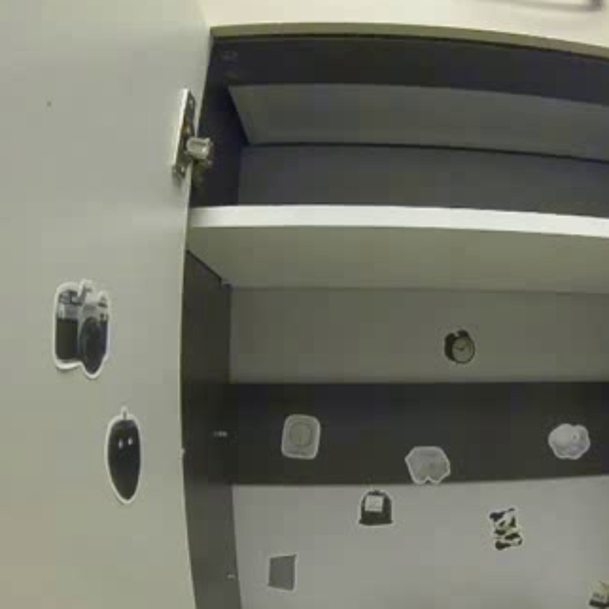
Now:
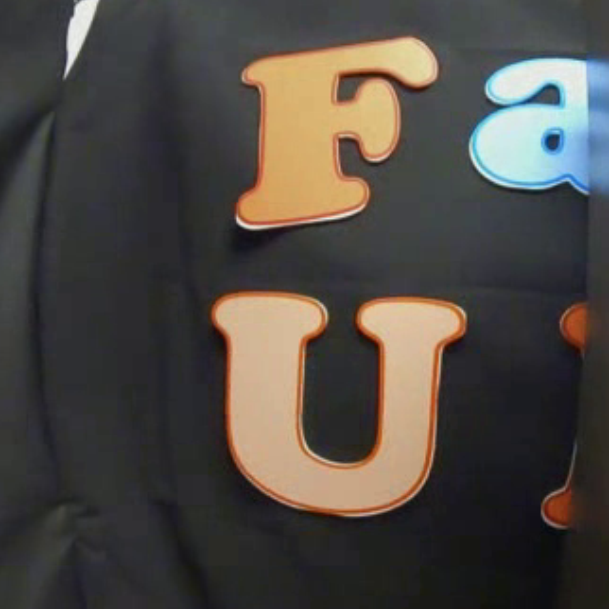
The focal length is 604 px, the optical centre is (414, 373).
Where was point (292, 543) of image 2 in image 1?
hidden
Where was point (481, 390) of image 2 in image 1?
hidden
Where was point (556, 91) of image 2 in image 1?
hidden
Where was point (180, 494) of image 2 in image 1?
out of view
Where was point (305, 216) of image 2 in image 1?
out of view
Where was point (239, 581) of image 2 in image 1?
out of view
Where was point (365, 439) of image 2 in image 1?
hidden
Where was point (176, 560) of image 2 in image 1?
out of view
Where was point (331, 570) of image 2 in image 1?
out of view
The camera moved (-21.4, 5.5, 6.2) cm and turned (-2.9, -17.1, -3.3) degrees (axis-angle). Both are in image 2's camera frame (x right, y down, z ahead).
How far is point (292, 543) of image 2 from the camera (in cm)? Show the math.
In image 1: hidden, so can't triangulate
Depth by eye ≈ 79.9 cm
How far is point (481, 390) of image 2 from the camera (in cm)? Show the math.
In image 1: hidden, so can't triangulate
Depth by eye ≈ 75.9 cm
